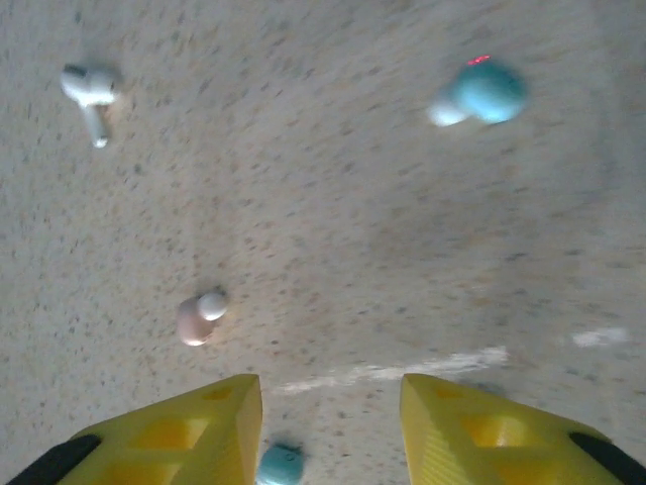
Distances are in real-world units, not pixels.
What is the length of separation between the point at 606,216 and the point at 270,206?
118 millimetres

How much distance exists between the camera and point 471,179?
0.438ft

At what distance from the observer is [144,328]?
0.203 meters

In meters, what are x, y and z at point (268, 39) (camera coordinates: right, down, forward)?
(-0.020, -0.076, 0.144)

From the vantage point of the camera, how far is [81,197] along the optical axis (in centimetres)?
19.4

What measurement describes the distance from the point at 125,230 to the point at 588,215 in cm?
19.2

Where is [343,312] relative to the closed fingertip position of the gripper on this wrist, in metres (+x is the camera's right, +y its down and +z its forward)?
(0.006, -0.007, 0.070)

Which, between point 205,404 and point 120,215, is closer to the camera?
point 205,404

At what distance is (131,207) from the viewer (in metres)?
0.185

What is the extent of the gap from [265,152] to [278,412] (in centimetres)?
12.1

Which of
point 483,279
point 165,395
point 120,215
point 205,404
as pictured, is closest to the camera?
point 205,404

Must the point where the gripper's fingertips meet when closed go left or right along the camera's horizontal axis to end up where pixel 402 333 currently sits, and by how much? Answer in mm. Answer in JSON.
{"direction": "right", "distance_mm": 29}

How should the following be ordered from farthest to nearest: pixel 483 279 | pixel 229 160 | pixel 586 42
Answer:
pixel 229 160 > pixel 483 279 > pixel 586 42

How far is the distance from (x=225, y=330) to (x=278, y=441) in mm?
60

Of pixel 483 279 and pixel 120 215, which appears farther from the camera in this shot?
pixel 120 215

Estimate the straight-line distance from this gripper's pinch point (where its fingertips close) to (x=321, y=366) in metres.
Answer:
0.082

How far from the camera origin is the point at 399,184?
14.2 cm

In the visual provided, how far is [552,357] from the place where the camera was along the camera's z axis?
14.0 centimetres

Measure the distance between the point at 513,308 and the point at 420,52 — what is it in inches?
3.69

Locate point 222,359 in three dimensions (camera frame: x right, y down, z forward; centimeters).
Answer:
(-4.9, 5.4, 19.1)

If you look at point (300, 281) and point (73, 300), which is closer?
point (300, 281)

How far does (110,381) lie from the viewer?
22.3 centimetres

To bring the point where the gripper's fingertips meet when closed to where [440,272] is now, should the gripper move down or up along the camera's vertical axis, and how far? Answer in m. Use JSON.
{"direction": "up", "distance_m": 0.025}

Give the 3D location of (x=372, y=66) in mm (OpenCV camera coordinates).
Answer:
(17, -62, 135)

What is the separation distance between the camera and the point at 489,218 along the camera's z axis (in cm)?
13.5

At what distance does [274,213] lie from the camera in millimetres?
161

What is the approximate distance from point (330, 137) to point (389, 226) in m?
0.039
